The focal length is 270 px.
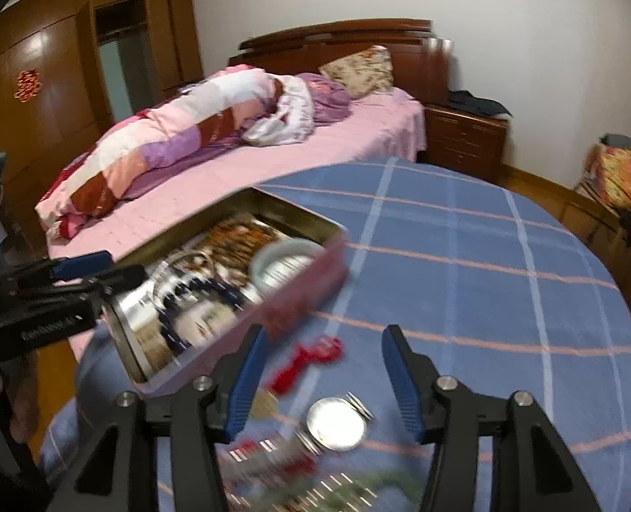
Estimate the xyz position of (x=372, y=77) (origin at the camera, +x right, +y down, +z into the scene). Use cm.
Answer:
(34.4, -109.9, 139.0)

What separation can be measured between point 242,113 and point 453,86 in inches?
59.86

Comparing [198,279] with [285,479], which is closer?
[285,479]

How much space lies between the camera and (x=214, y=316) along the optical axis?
21.8 centimetres

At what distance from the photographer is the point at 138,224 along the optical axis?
2.142 ft

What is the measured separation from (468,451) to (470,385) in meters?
0.135

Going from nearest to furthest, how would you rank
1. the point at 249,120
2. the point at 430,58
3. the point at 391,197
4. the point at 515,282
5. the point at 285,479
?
the point at 285,479 < the point at 515,282 < the point at 391,197 < the point at 249,120 < the point at 430,58

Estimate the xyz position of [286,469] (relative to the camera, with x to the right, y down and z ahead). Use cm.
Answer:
(-1.8, 12.8, 12.7)

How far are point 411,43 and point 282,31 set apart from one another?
1.140 metres

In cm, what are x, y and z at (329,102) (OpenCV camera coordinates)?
(6.1, -70.7, 111.6)

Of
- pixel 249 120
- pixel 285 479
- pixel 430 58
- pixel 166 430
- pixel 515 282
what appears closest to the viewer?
pixel 166 430

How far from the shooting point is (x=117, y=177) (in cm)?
71.6

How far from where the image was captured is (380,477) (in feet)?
0.350

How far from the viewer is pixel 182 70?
2278 millimetres

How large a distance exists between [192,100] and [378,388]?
3.465 ft

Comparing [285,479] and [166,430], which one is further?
[285,479]

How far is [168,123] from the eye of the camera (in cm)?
79.8

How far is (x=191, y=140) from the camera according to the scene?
2.769ft

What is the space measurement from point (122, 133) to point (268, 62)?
1708 millimetres

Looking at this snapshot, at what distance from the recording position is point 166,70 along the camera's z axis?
6.862ft

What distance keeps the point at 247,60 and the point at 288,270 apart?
2.608 meters

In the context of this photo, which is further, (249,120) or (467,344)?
(249,120)

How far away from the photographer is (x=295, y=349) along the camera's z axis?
195 millimetres
